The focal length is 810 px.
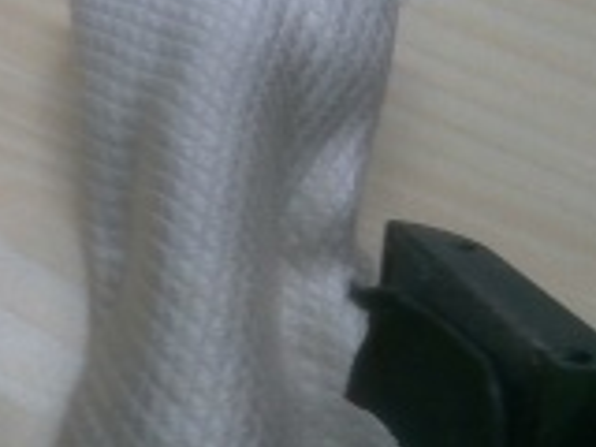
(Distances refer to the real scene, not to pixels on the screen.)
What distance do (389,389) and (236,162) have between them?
41 millimetres

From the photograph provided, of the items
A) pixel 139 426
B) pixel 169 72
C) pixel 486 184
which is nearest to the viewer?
pixel 139 426

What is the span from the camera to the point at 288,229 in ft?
0.43

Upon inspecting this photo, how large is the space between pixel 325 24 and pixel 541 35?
0.215ft

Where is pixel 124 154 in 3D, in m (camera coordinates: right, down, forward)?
(-0.028, -0.011, 0.128)

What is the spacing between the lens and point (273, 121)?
0.411ft

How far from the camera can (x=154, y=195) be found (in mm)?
117

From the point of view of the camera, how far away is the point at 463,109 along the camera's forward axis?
0.544 feet

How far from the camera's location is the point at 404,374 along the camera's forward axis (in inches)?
3.61

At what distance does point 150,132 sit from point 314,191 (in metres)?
0.03

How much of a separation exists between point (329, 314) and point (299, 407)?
27 millimetres

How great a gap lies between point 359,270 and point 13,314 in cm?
5.6

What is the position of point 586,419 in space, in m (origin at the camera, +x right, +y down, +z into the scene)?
(0.023, 0.016, 0.073)

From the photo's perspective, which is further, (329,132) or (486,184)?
(486,184)

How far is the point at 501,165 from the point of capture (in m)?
0.16

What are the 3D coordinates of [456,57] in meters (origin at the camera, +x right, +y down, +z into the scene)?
(0.030, -0.033, 0.171)

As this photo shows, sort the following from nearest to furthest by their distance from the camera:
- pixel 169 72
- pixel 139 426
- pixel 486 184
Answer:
pixel 139 426, pixel 169 72, pixel 486 184

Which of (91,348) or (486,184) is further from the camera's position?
(486,184)

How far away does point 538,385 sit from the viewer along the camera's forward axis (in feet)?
0.24

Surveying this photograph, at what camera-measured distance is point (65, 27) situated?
15.0 cm

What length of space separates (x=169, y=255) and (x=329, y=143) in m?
0.04

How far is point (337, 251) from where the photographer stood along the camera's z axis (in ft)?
0.44

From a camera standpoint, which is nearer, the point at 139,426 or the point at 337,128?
the point at 139,426
